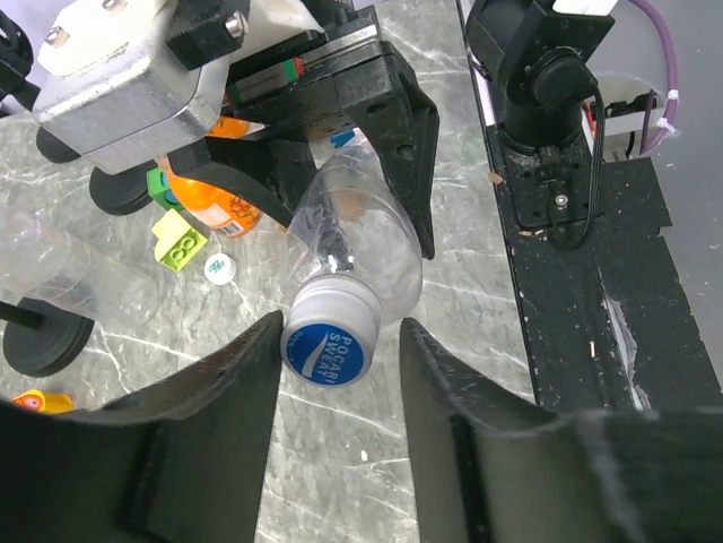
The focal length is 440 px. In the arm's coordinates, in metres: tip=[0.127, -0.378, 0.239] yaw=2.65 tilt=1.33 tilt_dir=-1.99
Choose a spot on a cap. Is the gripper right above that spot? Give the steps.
Cap: at (330, 336)
Where the gripper would land: (342, 326)
Error right in the image ≈ 0.002 m
Error up in the image ≈ -0.008 m
Image right, in the arm's axes = (cos(yaw), sin(yaw)) = (cos(2.65), sin(2.65)) = (-0.882, 0.472)
Image up, in the arm's axes = (-sin(yaw), cos(yaw)) = (-0.472, -0.882)
Move = error right × image right + error up × image up = 0.002 × (-0.882, 0.472) + (-0.008) × (-0.472, -0.882) = (0.002, 0.008) m
Goal = tip + move = (0.127, -0.378) + (0.002, 0.008) = (0.129, -0.370) m
Distance to move = √(0.002² + 0.008²) = 0.008 m
Lined up (within 0.02 m)? 0.008 < 0.02, so yes
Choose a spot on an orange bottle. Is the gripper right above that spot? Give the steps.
Orange bottle: at (215, 206)
Where the gripper would land: (342, 326)
Error right in the image ≈ -0.184 m
Error up in the image ≈ 0.184 m
Image right, in the arm's axes = (cos(yaw), sin(yaw)) = (cos(2.65), sin(2.65)) = (-0.882, 0.472)
Image up, in the arm's axes = (-sin(yaw), cos(yaw)) = (-0.472, -0.882)
Move = error right × image right + error up × image up = -0.184 × (-0.882, 0.472) + 0.184 × (-0.472, -0.882) = (0.075, -0.249) m
Goal = tip + move = (0.127, -0.378) + (0.075, -0.249) = (0.202, -0.627) m
Distance to move = √(0.075² + (-0.249)²) = 0.260 m
Lined up (within 0.02 m)? 0.260 ≥ 0.02, so no
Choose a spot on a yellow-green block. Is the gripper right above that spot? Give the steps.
Yellow-green block: at (179, 243)
Where the gripper would land: (342, 326)
Error right in the image ≈ -0.246 m
Error up in the image ≈ 0.172 m
Image right, in the arm's axes = (cos(yaw), sin(yaw)) = (cos(2.65), sin(2.65)) = (-0.882, 0.472)
Image up, in the arm's axes = (-sin(yaw), cos(yaw)) = (-0.472, -0.882)
Move = error right × image right + error up × image up = -0.246 × (-0.882, 0.472) + 0.172 × (-0.472, -0.882) = (0.136, -0.268) m
Goal = tip + move = (0.127, -0.378) + (0.136, -0.268) = (0.263, -0.646) m
Distance to move = √(0.136² + (-0.268)²) = 0.301 m
Lined up (within 0.02 m)? 0.301 ≥ 0.02, so no
